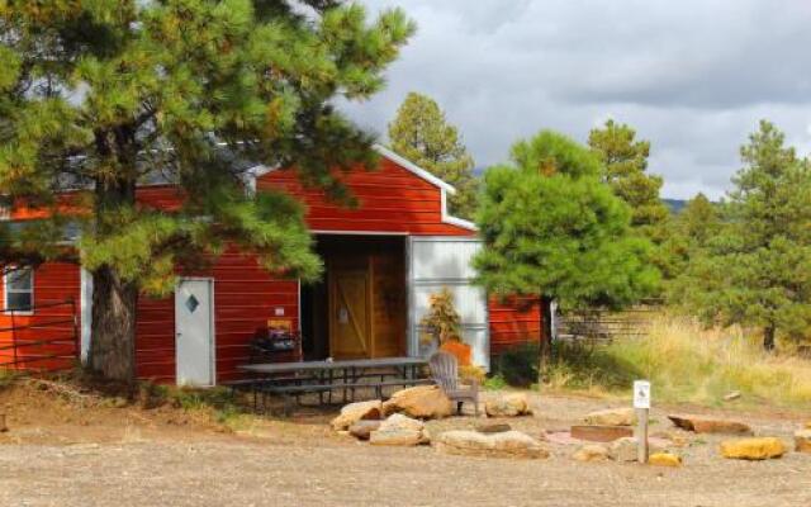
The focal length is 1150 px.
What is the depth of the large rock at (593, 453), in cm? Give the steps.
Edge pixels: (572, 454), (610, 454)
Actual size ≈ 39.1 cm
Apparent size = 610 - 572 = 38 px
Distance from the camera = focal length × actual size / apparent size = 1150 × 39.1 / 38 = 1183.3 cm
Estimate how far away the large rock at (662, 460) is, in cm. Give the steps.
Edge pixels: (647, 458), (682, 460)
Actual size ≈ 34.7 cm
Apparent size = √((682 - 647)² + (460 - 458)²) = 35 px
Distance from the camera = focal length × actual size / apparent size = 1150 × 34.7 / 35 = 1140.1 cm
